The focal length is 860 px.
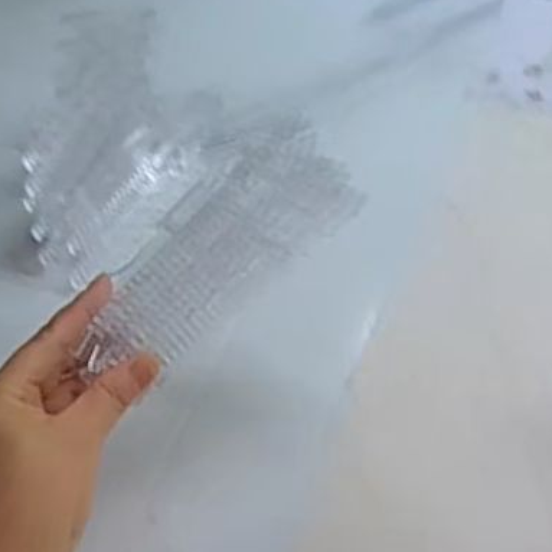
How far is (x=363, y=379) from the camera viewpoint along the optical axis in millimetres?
504

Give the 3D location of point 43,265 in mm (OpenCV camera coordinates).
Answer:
(-156, -7, 582)

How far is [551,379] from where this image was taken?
19.48 inches

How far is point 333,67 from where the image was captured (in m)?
0.681

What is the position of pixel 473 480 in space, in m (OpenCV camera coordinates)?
(0.106, 0.110, 0.462)

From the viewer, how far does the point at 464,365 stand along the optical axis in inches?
19.88

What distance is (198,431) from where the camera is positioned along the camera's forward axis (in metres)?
0.487

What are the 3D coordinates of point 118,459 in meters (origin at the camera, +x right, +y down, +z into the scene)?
(-0.086, 0.101, 0.476)

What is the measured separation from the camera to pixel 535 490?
456 millimetres

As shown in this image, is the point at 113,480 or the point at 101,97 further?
the point at 101,97

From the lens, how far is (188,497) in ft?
1.565

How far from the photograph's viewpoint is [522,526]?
444 mm

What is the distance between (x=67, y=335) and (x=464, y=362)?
231mm

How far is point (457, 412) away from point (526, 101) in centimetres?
27.9

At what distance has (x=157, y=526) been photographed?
1.544 feet

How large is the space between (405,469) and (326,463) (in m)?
0.044

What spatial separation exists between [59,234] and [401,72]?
0.297m

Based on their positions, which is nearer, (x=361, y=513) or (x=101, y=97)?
(x=361, y=513)

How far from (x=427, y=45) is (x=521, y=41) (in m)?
0.075

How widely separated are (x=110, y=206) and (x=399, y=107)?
233 millimetres
